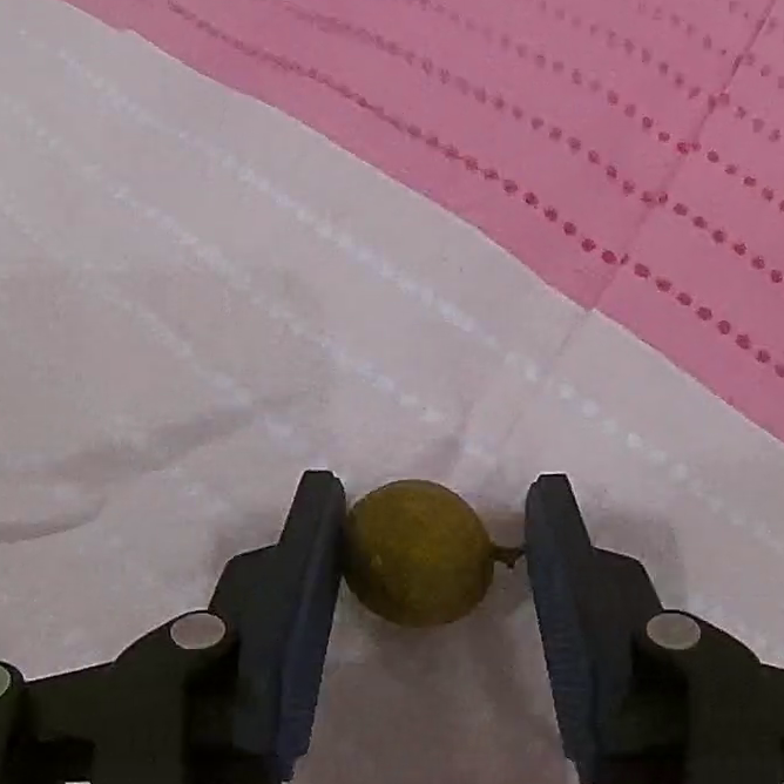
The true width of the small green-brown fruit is 26 mm.
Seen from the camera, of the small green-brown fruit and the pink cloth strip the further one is the pink cloth strip.
